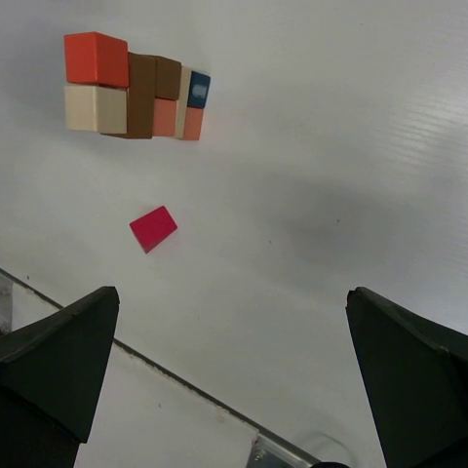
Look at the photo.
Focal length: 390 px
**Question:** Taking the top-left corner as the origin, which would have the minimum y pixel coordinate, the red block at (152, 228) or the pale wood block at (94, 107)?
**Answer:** the pale wood block

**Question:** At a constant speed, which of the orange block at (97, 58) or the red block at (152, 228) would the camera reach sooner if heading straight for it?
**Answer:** the orange block

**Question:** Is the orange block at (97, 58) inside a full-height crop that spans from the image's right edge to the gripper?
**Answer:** no

